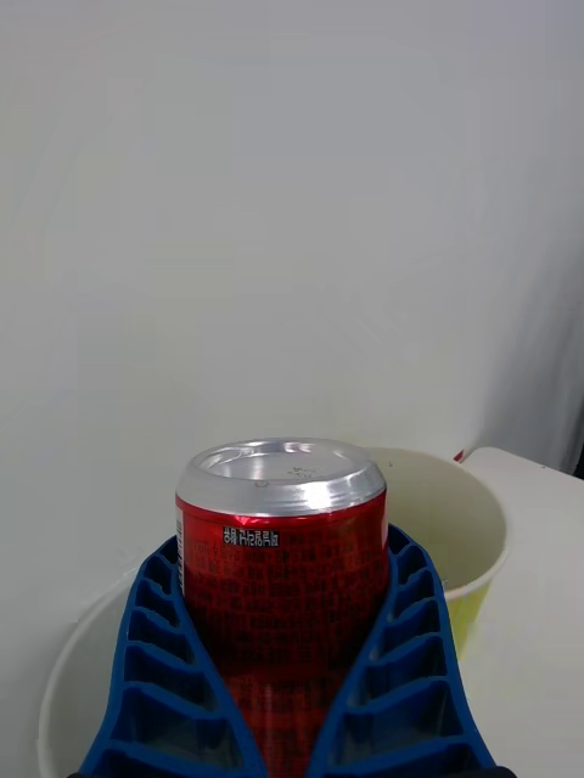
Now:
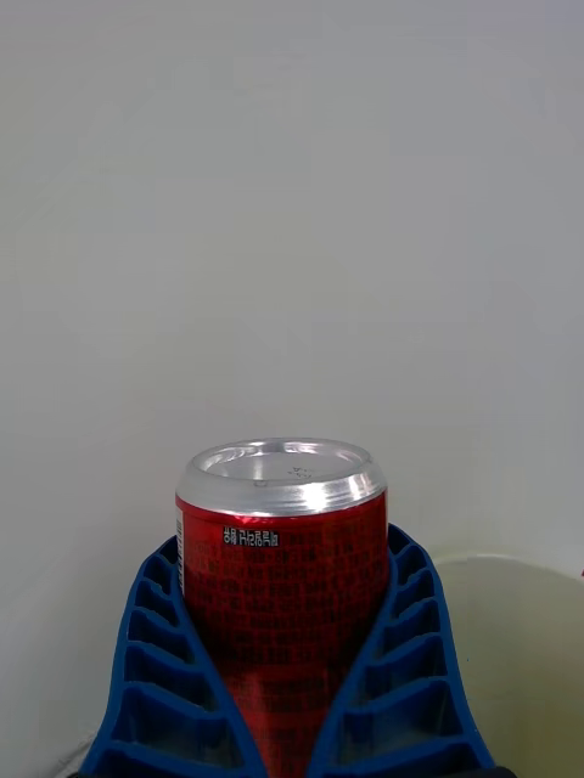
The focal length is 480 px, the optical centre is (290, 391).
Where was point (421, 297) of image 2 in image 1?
[276, 274]
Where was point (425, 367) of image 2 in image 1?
[288, 322]
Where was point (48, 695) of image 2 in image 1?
[65, 572]
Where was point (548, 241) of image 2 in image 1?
[363, 221]
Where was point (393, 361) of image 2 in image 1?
[264, 321]
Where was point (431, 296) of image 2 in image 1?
[283, 272]
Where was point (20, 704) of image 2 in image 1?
[49, 578]
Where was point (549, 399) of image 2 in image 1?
[387, 331]
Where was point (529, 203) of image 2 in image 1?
[344, 197]
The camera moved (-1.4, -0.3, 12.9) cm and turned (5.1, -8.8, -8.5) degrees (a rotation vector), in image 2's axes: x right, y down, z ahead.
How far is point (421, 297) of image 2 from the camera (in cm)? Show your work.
Match in image 1: (276, 274)
Lens distortion: small
Corrected for the turn = (276, 274) rotated by (-5.1, 8.8, 8.5) degrees = (364, 322)
Disparity in x = 364 - 421 = -57 px
Pixels from centre = 364 - 290 = 74 px
Depth = (focal length * move right - pixels from centre * move ahead) / disparity = (480 * (-1.4) - 74 * 12.9) / (-57) = (-672 - 954.6) / (-57) = -1626.6 / (-57) = 28.5 cm
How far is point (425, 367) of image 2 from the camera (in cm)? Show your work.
Match in image 1: (288, 322)
Lens distortion: small
Corrected for the turn = (288, 322) rotated by (-5.1, 8.8, 8.5) degrees = (369, 370)
Disparity in x = 369 - 425 = -56 px
Pixels from centre = 369 - 290 = 79 px
Depth = (focal length * move right - pixels from centre * move ahead) / disparity = (480 * (-1.4) - 79 * 12.9) / (-56) = (-672 - 1019.1) / (-56) = -1691.1 / (-56) = 30.2 cm
